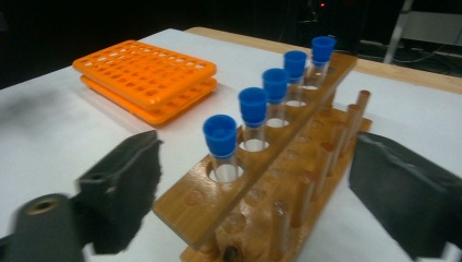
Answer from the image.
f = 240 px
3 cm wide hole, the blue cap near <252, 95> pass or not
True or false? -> True.
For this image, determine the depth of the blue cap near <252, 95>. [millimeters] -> The blue cap near <252, 95> sits about 133 mm away.
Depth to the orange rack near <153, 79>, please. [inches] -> It's about 13 in away.
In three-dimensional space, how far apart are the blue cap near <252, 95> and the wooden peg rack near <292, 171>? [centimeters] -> My estimate is 12 cm.
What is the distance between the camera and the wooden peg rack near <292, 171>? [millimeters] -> Depth: 227 mm.
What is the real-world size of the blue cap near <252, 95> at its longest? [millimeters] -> I'd put the blue cap near <252, 95> at 22 mm.
